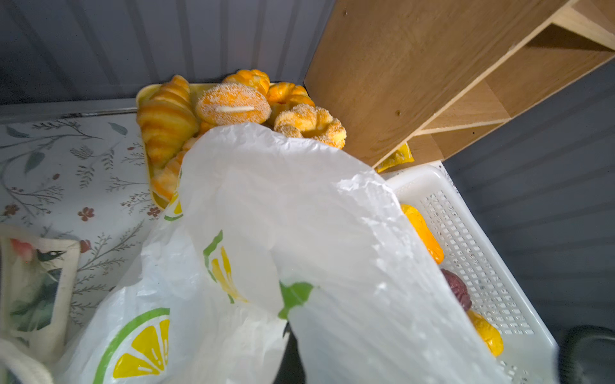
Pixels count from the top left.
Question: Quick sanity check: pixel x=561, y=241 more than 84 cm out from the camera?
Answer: no

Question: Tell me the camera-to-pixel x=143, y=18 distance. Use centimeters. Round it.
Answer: 29 cm

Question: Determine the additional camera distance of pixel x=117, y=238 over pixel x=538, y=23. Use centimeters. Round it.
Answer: 10 cm

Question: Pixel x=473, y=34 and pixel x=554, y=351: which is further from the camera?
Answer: pixel x=554, y=351

